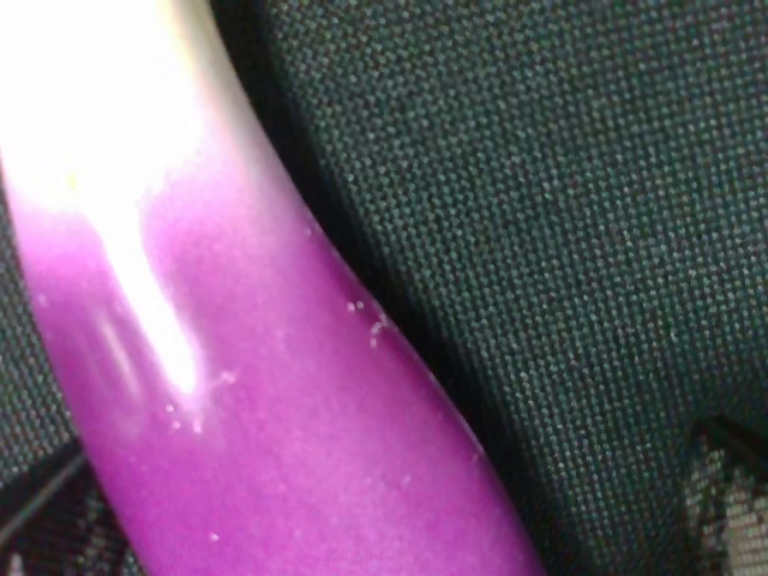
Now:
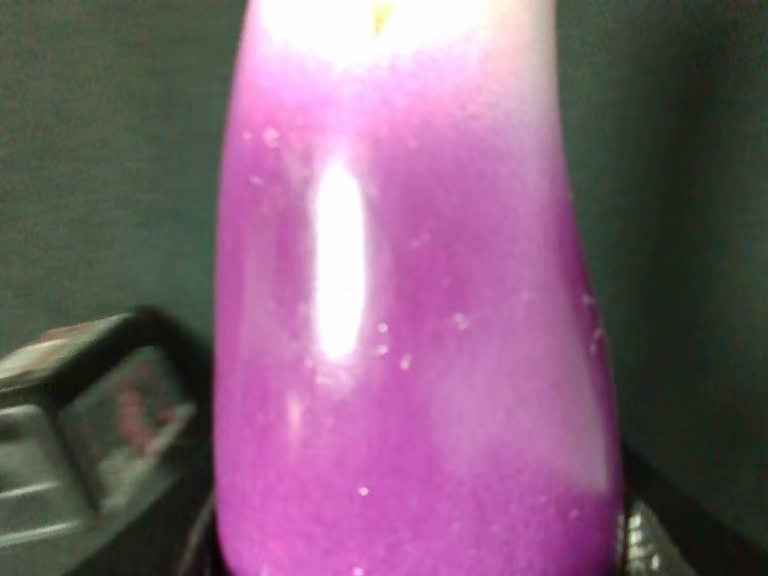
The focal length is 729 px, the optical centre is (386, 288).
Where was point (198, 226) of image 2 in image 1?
out of view
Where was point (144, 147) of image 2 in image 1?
out of view
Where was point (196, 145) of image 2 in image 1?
out of view
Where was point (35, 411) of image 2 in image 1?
out of view
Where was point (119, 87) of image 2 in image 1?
out of view
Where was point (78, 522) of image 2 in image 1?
out of view
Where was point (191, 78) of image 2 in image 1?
out of view
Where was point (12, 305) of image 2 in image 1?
out of view
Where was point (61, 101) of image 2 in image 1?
out of view
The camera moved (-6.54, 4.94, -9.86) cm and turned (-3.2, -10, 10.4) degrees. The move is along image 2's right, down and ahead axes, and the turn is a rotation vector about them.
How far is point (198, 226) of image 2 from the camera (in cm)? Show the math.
In image 1: out of view, so can't triangulate
Estimated depth ≈ 24.6 cm
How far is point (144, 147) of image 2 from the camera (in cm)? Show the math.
In image 1: out of view, so can't triangulate
Estimated depth ≈ 23.9 cm
